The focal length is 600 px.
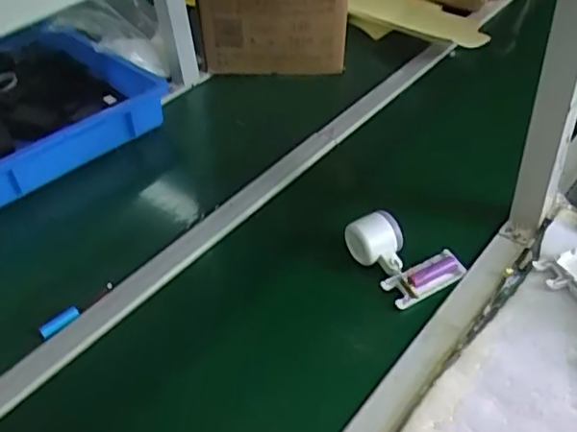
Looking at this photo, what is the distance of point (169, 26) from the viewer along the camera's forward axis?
1072 mm

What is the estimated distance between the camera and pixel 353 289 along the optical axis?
798mm

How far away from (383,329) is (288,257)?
0.16m

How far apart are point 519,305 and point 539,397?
0.11m

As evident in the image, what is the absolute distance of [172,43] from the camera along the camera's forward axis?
1.09m

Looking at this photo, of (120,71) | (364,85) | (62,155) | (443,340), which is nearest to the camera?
(443,340)

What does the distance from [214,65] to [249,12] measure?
13.9 cm

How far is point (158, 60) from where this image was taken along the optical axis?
3.706 feet

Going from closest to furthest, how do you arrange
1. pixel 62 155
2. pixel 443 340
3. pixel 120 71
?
pixel 443 340 < pixel 62 155 < pixel 120 71

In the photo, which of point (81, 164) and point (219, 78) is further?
point (219, 78)

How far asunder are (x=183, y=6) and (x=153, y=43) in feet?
0.50

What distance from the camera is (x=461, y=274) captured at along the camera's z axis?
73.8 centimetres

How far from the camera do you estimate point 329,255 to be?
804 mm

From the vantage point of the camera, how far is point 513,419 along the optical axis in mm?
592

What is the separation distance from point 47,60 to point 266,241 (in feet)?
2.16

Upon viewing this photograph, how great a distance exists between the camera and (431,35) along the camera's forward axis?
1157mm

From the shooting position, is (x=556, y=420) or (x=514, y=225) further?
(x=514, y=225)

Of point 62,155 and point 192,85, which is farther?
point 192,85

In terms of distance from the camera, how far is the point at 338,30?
44.60 inches

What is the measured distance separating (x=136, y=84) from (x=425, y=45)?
564 mm

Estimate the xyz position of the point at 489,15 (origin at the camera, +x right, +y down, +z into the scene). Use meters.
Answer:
(0.406, -0.406, 1.214)

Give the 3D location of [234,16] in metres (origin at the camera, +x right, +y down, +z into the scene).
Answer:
(-0.096, -0.354, 1.063)

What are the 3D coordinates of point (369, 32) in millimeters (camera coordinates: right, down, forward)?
(174, -395, 1284)
